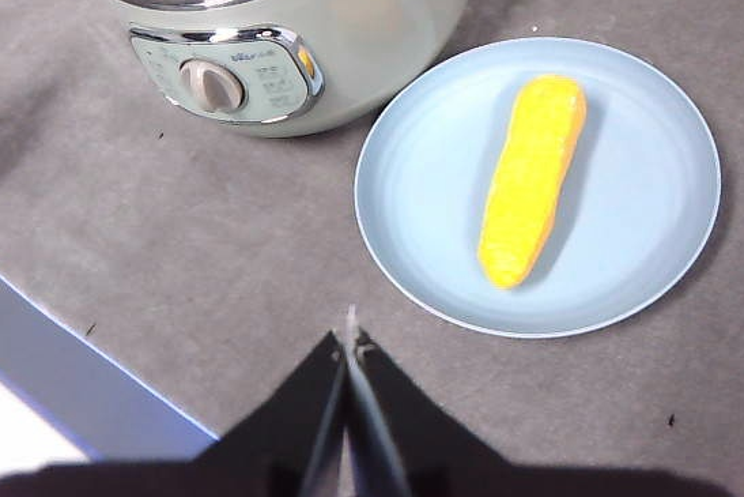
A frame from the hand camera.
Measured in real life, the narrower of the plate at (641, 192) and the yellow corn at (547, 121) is the yellow corn.
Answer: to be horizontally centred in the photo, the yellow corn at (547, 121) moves left.
